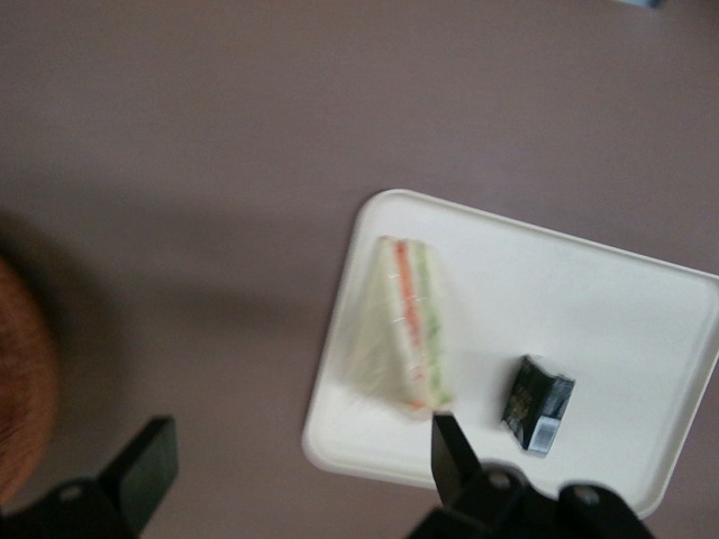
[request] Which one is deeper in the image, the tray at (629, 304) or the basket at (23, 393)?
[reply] tray
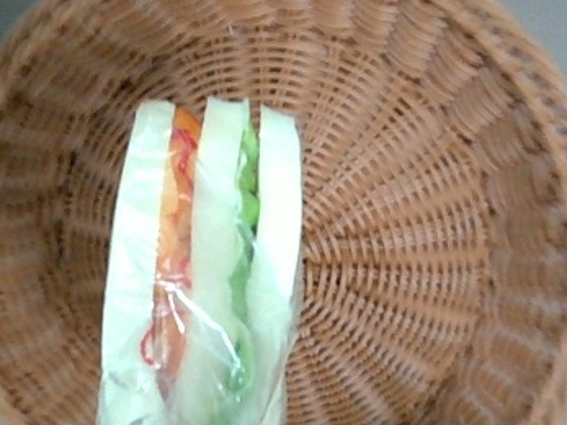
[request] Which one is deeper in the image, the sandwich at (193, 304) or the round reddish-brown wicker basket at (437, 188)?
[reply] round reddish-brown wicker basket
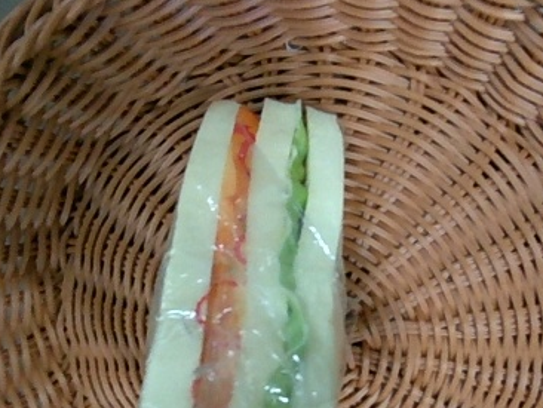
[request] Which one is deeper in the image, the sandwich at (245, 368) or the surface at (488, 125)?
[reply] surface at (488, 125)
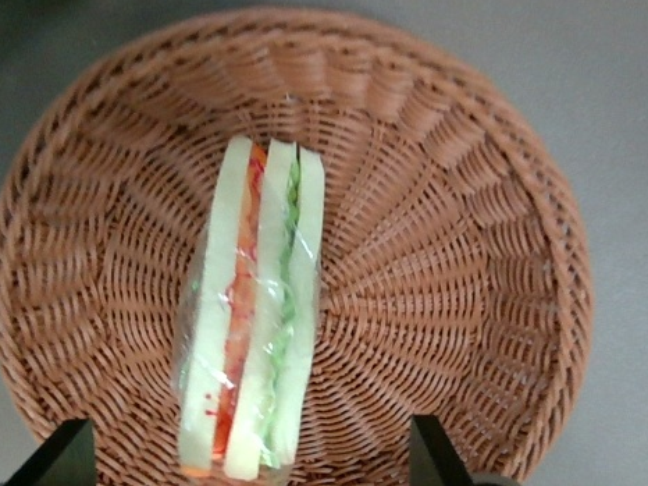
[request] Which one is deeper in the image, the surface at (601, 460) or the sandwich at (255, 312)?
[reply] surface at (601, 460)
